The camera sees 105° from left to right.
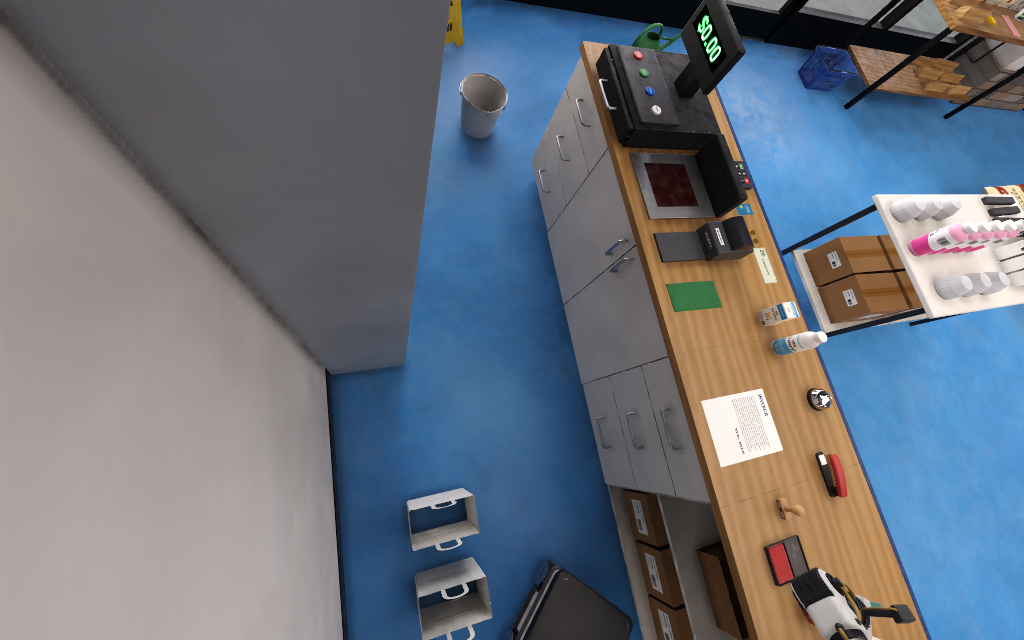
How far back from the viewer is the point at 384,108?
0.456 m

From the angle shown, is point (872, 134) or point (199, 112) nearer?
point (199, 112)

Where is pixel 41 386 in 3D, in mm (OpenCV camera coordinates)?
(-378, 53, 316)

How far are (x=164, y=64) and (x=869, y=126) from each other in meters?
5.458

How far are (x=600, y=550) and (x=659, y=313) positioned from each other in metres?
1.313

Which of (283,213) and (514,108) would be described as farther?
(514,108)

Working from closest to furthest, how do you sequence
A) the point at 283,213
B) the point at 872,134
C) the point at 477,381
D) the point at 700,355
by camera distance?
the point at 283,213 < the point at 700,355 < the point at 477,381 < the point at 872,134

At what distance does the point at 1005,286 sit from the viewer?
208.7 centimetres

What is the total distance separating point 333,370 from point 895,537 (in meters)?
3.523

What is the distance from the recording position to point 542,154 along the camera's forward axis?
7.434ft

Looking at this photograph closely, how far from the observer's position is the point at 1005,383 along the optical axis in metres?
3.268

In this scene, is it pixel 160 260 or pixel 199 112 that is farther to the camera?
pixel 160 260

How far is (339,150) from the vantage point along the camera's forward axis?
0.505 metres

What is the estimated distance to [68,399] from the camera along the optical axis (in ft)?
1.119

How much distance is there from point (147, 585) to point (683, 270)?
5.112ft

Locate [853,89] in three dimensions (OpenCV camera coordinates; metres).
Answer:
(3.468, -2.341, 3.991)

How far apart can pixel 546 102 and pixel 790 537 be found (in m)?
2.775

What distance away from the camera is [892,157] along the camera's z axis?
381.6 centimetres

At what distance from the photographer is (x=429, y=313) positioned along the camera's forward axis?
2.093 meters

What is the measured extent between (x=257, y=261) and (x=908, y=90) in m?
5.741

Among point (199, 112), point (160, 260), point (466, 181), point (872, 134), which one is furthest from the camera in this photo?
point (872, 134)

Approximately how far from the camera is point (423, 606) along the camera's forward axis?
67.07 inches

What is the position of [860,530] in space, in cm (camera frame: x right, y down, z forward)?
(120.5, 72.8, 135.9)
